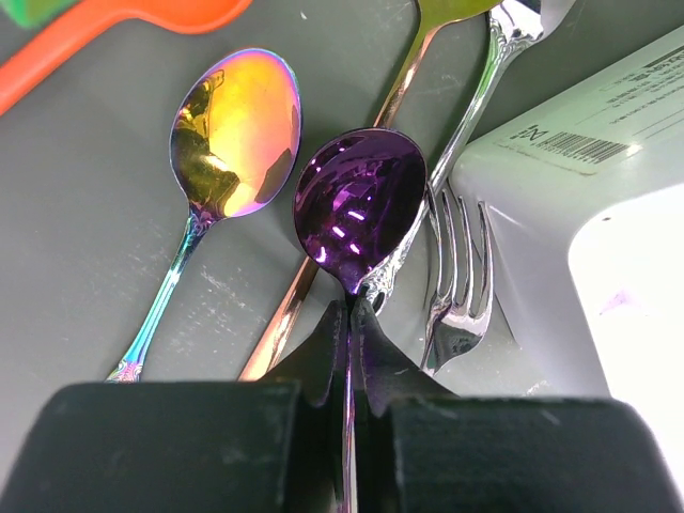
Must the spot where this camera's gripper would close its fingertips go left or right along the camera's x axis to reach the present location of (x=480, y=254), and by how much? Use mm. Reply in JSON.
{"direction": "right", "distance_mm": 45}

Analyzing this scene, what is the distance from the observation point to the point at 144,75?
115 mm

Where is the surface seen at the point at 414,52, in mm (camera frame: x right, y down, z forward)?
(19, -60, 121)

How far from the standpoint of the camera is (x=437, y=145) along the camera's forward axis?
13.4 centimetres

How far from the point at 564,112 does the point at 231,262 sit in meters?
0.11

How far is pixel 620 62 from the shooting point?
129 mm

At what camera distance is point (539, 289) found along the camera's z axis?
0.10 m

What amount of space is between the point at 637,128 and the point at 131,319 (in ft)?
0.51

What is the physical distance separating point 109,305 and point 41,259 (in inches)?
0.97

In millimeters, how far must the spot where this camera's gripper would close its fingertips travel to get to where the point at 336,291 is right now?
9

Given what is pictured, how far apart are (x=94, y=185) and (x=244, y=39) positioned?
62mm

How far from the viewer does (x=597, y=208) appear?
2.85 inches

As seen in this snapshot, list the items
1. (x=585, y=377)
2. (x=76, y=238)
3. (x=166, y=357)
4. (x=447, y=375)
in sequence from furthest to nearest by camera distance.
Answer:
(x=447, y=375), (x=166, y=357), (x=76, y=238), (x=585, y=377)

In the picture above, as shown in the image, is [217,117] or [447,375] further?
[447,375]

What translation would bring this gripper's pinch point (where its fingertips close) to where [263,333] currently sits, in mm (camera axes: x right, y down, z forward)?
(-32, 9, 3)

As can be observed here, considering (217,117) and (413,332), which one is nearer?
(217,117)

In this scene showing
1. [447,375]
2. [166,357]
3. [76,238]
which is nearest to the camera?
[76,238]

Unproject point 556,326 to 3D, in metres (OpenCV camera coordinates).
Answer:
(0.054, 0.018, 0.107)

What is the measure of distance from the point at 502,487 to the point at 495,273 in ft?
0.39

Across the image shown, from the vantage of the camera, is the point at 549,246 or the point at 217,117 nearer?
the point at 549,246

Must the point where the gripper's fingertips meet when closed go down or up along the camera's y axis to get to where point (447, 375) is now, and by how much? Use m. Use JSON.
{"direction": "down", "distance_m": 0.030}

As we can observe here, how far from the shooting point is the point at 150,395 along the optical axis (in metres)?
0.03

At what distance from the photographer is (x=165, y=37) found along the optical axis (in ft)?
0.37

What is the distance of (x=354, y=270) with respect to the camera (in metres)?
0.13

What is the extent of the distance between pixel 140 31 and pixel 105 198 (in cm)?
4.9

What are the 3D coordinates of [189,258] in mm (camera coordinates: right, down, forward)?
(-52, 0, 137)

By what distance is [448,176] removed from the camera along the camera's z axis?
0.457ft
